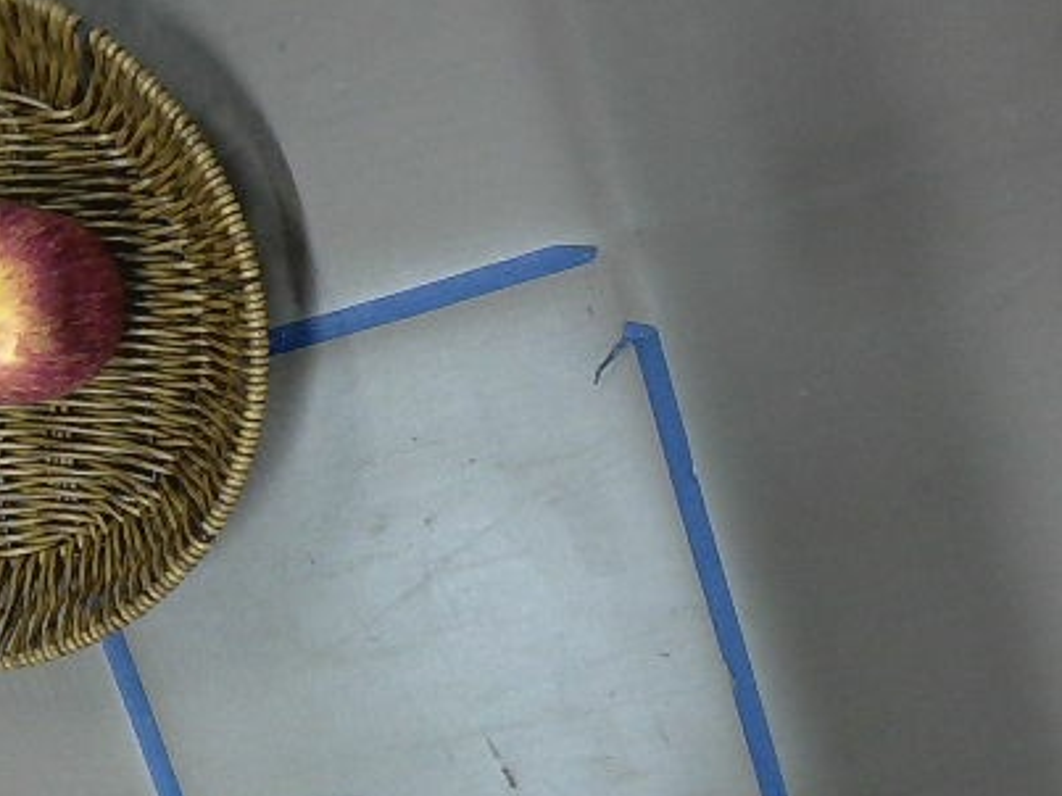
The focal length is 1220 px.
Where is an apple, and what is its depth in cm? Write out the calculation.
Pixel: (6, 291)
Edges: (7, 201), (7, 404)
Apparent span = 404 - 201 = 203 px
True span: about 6.6 cm
Depth = focal length * true span / apparent span = 1220 * 6.6 / 203 = 39.7 cm
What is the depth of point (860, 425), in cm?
45.2
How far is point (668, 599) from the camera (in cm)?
46.6
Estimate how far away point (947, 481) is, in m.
0.455
